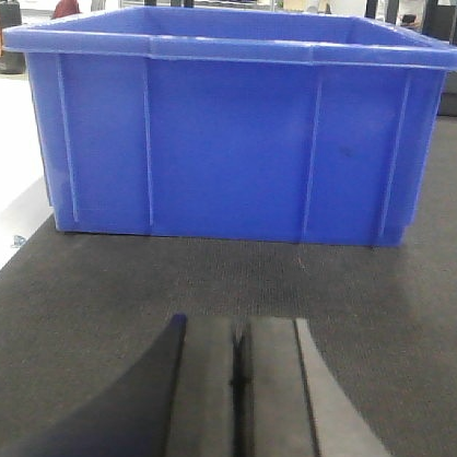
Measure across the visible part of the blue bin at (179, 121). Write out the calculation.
Actual size: about 31.9 cm
Opposite edges: (35, 115), (431, 133)
Size in the image = sqrt((431 - 35)^2 + (133 - 115)^2) = 396 px
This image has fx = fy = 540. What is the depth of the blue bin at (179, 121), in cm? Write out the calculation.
Distance from the camera = focal length * actual size / size in the image = 540 * 31.9 / 396 = 43.5 cm
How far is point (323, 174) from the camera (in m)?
0.451
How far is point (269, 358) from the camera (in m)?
0.101
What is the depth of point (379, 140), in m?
0.438
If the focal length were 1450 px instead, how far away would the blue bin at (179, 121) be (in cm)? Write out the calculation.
Distance from the camera = focal length * actual size / size in the image = 1450 * 31.9 / 396 = 116.8 cm
